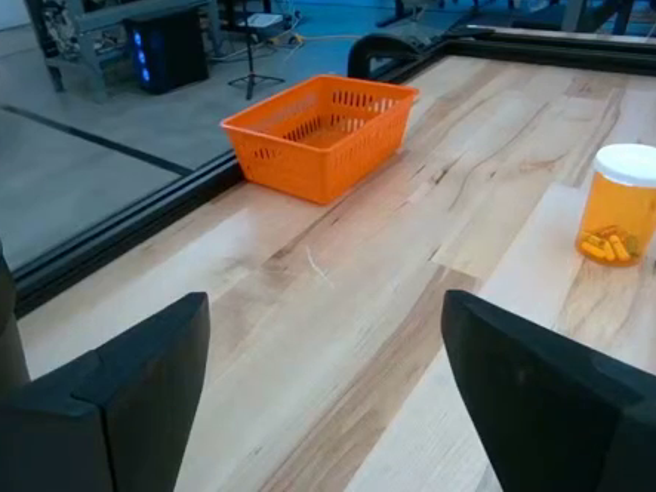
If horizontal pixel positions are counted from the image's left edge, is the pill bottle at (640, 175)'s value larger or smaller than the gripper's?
larger

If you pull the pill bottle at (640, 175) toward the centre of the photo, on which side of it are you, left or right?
left

